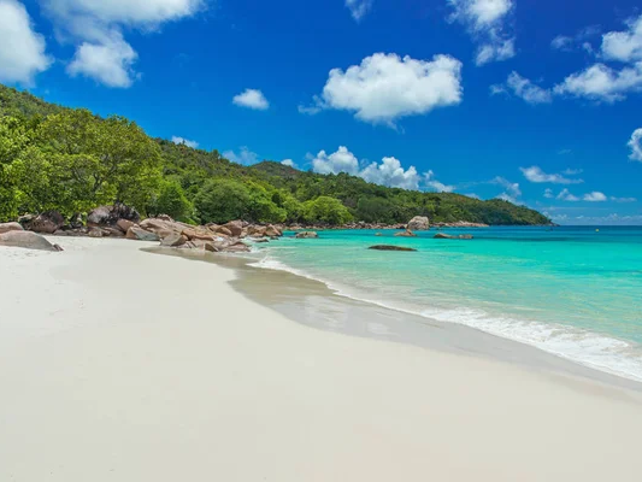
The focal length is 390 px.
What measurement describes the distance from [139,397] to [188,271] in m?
9.24

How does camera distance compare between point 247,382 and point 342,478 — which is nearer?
point 342,478

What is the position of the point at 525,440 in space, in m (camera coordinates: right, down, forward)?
(1.49, 1.45, 2.91)

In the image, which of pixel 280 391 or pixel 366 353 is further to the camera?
pixel 366 353

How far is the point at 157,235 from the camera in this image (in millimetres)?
27757

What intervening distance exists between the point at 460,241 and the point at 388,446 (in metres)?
50.9

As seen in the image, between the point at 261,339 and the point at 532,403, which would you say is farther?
the point at 261,339

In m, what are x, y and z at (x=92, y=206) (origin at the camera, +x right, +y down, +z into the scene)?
(-15.50, -2.32, 26.18)

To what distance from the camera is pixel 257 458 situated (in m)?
2.45

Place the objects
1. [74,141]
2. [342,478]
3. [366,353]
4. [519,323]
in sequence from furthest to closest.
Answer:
1. [74,141]
2. [519,323]
3. [366,353]
4. [342,478]

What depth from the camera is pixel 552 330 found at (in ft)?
22.7

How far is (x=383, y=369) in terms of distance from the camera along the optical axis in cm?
424

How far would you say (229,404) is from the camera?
3.13 m

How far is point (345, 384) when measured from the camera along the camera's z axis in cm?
371

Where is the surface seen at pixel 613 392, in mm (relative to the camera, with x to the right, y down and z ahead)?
(3023, 1565, 4162)

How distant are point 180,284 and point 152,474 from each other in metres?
7.29

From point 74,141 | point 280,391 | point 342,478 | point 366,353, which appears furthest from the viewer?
point 74,141

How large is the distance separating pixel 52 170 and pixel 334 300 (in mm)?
23667

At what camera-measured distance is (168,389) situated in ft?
10.8

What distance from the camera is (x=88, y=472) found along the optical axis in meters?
2.17

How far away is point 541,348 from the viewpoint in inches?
230

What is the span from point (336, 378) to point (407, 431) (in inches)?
41.3

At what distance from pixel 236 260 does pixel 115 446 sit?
1560cm
